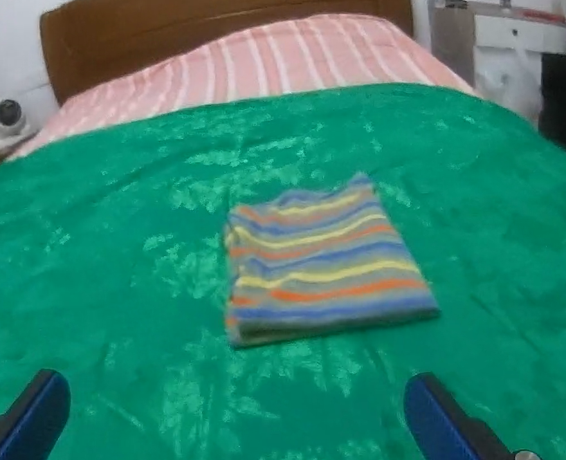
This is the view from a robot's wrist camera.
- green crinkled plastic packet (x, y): Not in the image.
- wooden headboard position in the image: x=228, y=8
- farther from lens, the surface at x=319, y=95 or the striped shirt at x=323, y=262: The surface at x=319, y=95.
